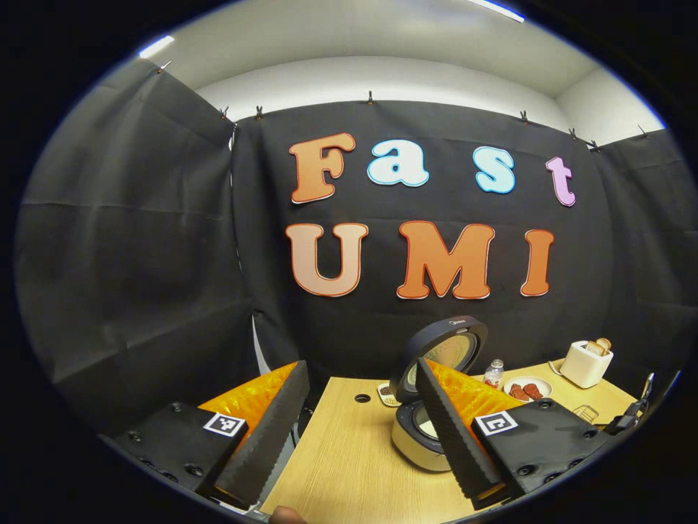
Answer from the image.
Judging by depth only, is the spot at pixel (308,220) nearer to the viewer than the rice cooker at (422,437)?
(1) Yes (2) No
(2) No
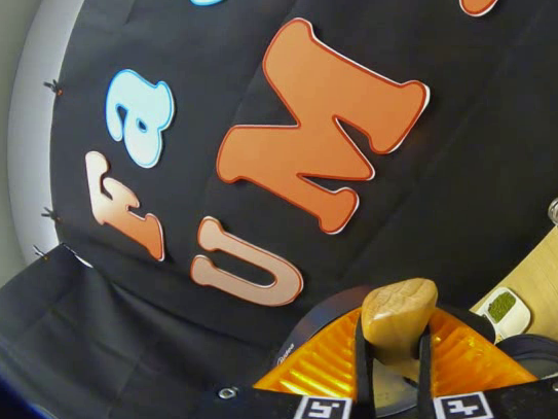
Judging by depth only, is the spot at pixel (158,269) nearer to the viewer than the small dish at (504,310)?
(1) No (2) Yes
(1) No
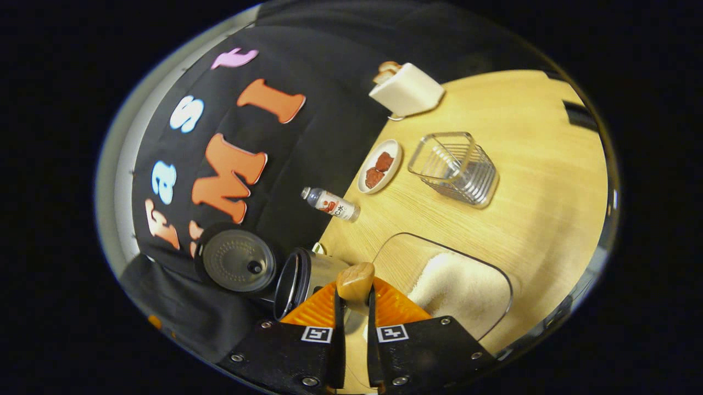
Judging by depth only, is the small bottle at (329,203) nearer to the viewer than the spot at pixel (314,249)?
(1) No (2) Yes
(2) Yes
